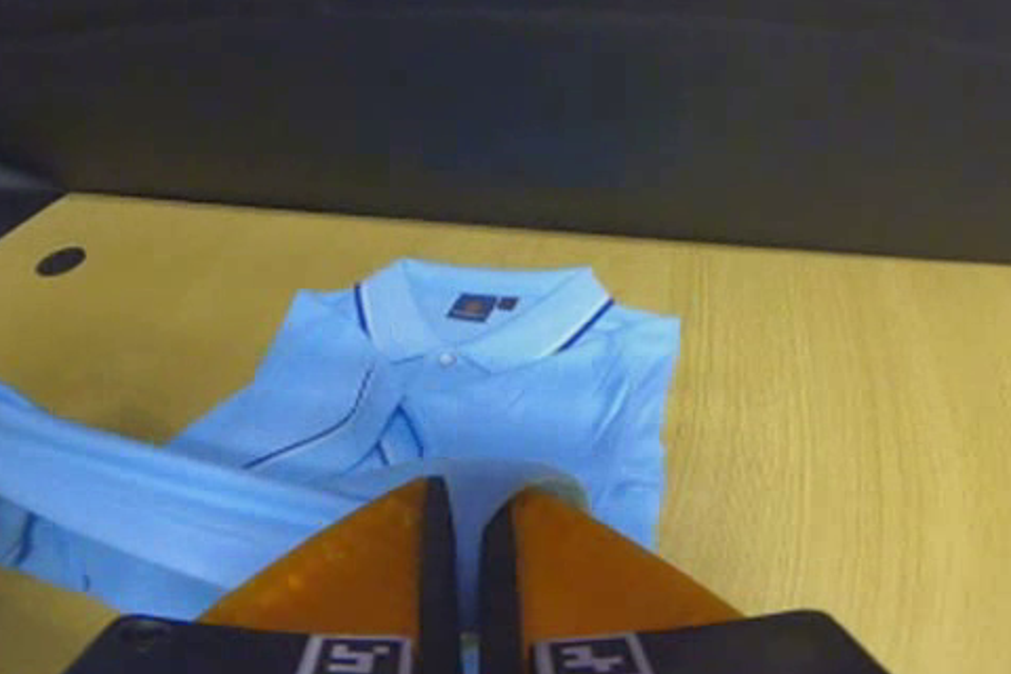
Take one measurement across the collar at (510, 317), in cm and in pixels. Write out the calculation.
Actual size ~ 17.4 cm
Edge pixels: (358, 310), (593, 322)
Size in the image = sqrt((593 - 358)**2 + (322 - 310)**2) = 235 px
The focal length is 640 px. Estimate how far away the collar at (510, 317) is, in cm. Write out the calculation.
Depth = focal length * actual size / size in the image = 640 * 17.4 / 235 = 47.4 cm
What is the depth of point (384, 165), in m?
0.511
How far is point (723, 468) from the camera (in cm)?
34.7
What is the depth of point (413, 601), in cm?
8.8
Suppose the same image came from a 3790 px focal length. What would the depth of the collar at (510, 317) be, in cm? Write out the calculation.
Depth = focal length * actual size / size in the image = 3790 * 17.4 / 235 = 280.6 cm
